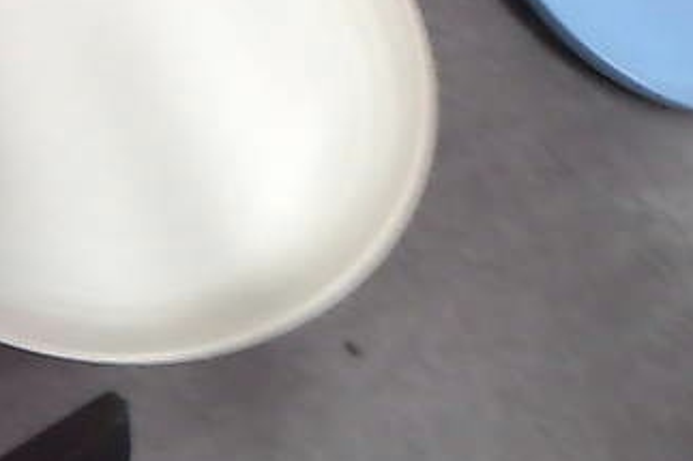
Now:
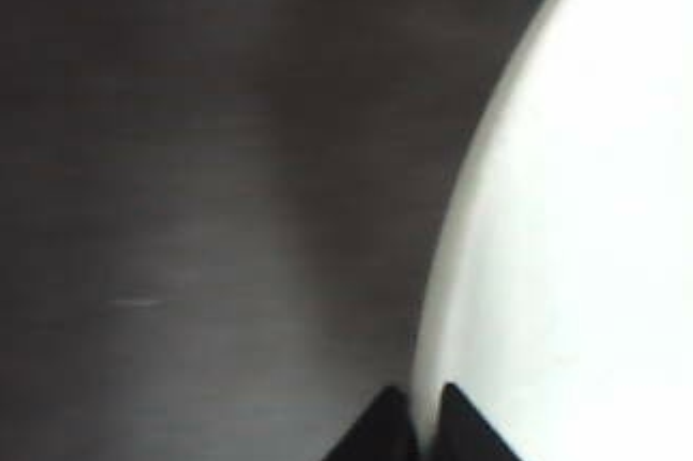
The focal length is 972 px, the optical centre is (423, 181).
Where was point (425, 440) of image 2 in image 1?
on the gripper
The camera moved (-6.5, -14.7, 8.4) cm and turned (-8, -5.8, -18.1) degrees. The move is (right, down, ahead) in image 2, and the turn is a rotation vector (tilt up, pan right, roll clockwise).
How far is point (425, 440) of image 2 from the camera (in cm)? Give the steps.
In image 1: it moves with the camera, so can't triangulate
Depth by eye ≈ 11.0 cm
